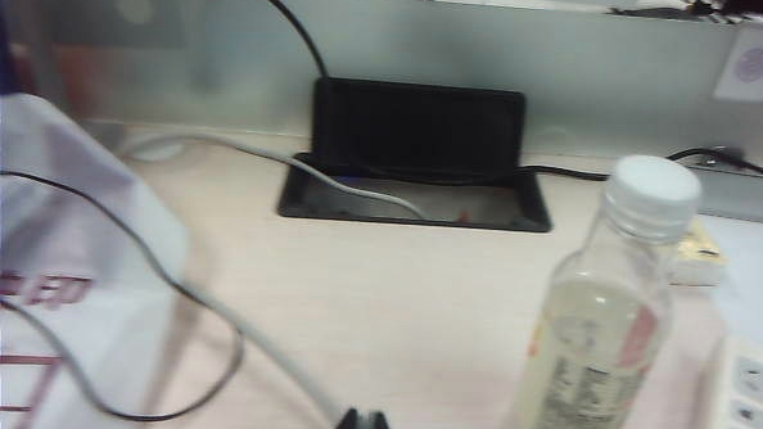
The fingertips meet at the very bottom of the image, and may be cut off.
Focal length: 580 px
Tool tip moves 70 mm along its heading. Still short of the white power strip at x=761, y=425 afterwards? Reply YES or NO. YES
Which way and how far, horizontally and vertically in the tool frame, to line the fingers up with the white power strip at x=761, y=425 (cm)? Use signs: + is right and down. (+21.3, +21.8)
